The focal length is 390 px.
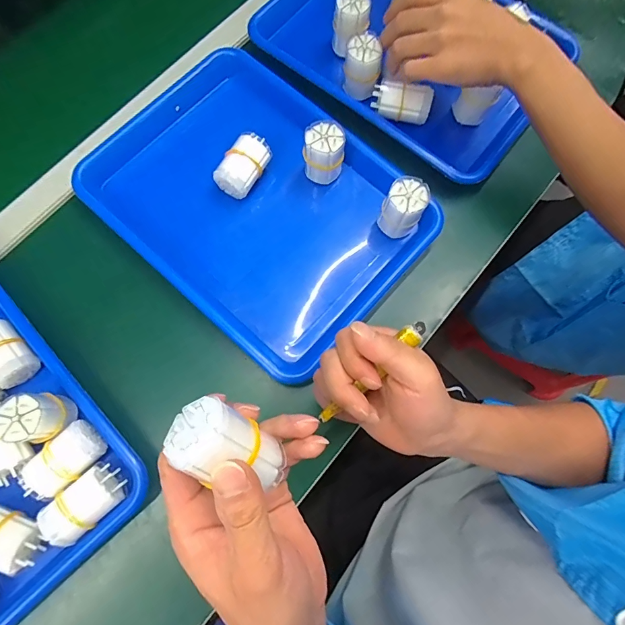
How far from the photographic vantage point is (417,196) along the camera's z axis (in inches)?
14.88

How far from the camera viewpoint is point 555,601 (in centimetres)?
24.5

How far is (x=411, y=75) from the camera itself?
38.7 centimetres

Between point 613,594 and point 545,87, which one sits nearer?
point 613,594

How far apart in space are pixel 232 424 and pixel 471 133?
0.438 m

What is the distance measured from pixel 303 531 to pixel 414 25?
44.4 cm

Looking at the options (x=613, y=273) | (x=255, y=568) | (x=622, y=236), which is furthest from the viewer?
(x=613, y=273)

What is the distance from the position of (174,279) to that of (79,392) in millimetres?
135

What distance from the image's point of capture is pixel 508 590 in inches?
11.16

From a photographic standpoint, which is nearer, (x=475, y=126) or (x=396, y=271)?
(x=396, y=271)

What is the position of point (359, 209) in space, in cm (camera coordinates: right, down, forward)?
(5.2, -11.3, 43.6)

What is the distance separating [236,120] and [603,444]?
0.499 meters

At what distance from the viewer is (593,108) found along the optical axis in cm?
34.0

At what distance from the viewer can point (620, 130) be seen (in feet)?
1.110

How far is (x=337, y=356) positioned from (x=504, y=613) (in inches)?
8.06

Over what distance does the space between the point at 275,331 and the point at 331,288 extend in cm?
7.6

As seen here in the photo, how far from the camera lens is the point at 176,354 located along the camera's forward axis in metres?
0.411

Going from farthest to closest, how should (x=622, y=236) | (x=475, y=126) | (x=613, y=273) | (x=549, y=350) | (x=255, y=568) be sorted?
(x=549, y=350)
(x=613, y=273)
(x=475, y=126)
(x=622, y=236)
(x=255, y=568)

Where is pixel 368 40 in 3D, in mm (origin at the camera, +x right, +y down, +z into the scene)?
(60, -288, 419)

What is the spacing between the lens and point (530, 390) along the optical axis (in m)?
1.115

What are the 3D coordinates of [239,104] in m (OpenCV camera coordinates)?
(-0.086, -0.244, 0.464)

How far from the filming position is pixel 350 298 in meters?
0.406

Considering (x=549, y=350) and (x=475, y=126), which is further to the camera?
(x=549, y=350)
